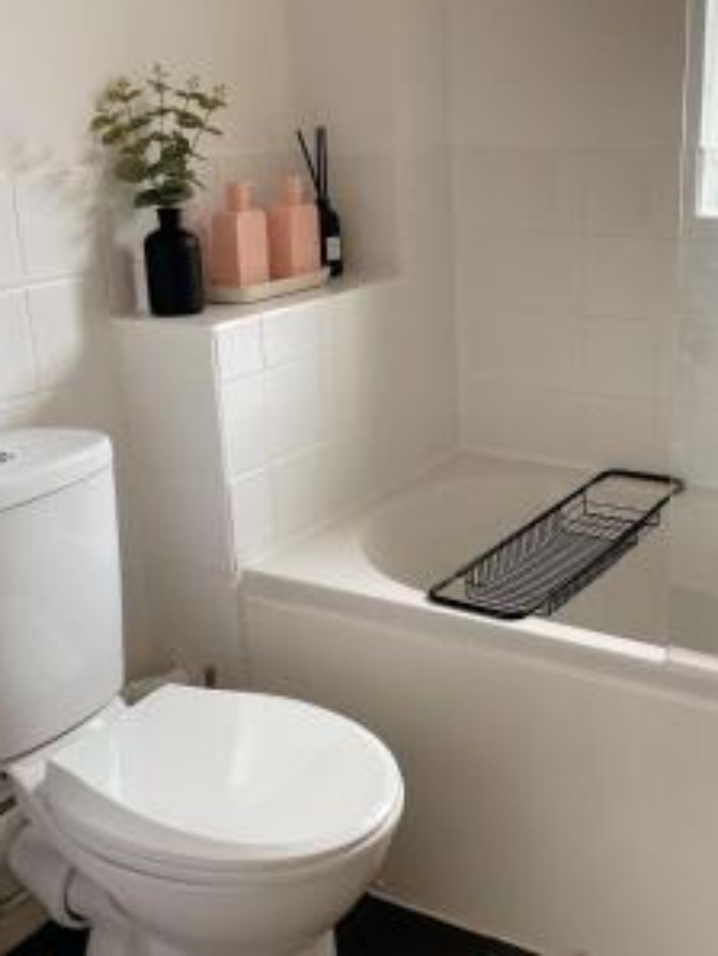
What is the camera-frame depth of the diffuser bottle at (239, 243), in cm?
208.0
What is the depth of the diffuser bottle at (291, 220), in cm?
221.1
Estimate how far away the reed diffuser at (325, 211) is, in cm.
236.7
